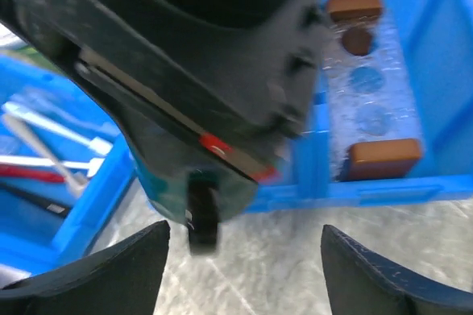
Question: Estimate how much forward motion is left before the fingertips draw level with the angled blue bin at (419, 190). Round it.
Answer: approximately 0.10 m

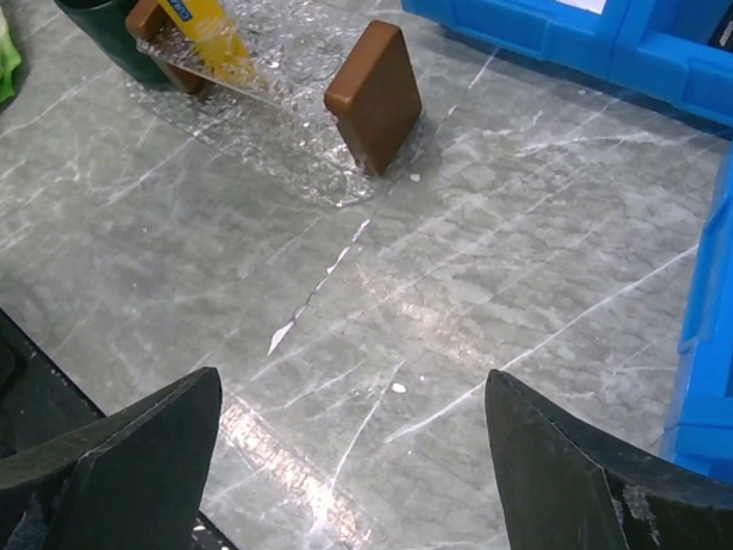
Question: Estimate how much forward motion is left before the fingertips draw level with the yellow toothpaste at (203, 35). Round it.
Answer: approximately 0.29 m

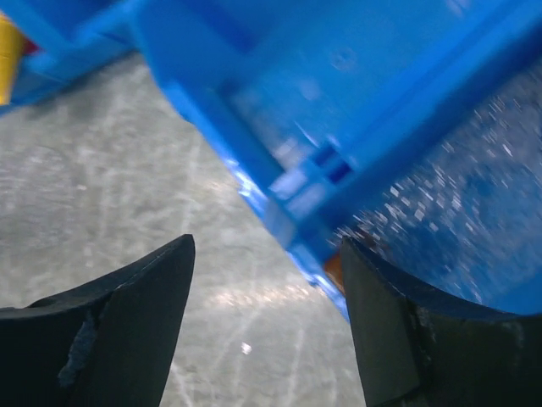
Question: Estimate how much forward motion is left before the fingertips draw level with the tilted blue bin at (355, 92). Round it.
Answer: approximately 0.14 m

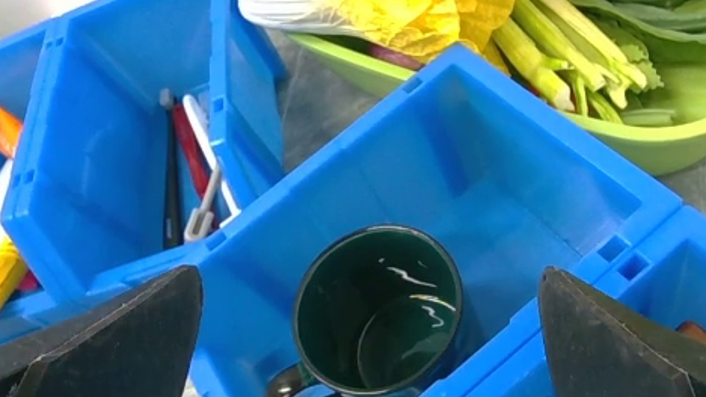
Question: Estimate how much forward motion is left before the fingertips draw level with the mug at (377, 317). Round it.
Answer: approximately 0.10 m

